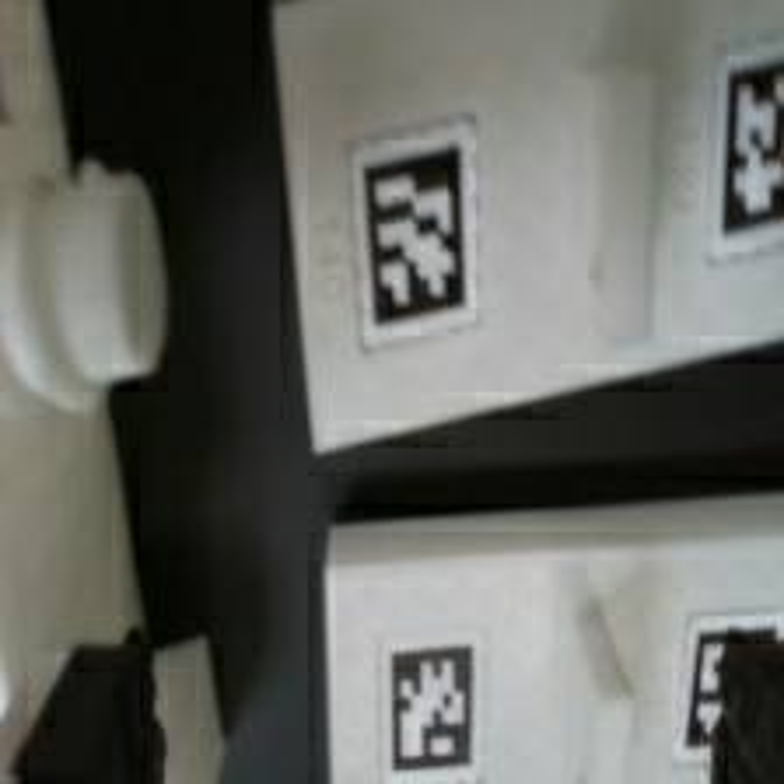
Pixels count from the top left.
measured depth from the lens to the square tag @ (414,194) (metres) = 0.113
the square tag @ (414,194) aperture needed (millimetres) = 24
